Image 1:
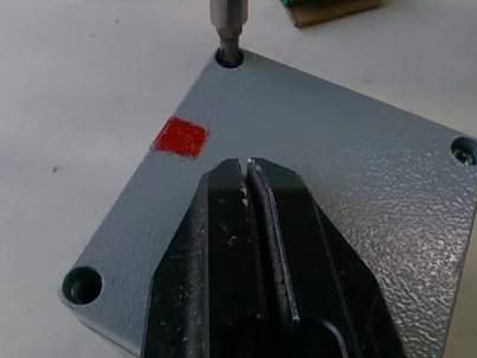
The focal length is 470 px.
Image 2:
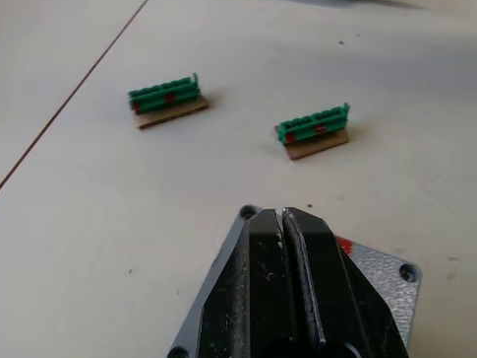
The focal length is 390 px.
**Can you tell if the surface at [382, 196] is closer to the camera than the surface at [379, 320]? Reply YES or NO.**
NO

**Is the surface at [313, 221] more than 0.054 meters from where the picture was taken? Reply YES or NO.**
YES

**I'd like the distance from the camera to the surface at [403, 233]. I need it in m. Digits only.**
0.218

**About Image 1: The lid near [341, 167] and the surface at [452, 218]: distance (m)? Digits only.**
0.026

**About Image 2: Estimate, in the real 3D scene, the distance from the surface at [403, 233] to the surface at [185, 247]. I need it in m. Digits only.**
0.123

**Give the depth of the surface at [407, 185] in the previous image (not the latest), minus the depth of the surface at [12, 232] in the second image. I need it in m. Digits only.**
-0.103

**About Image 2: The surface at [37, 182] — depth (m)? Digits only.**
0.230

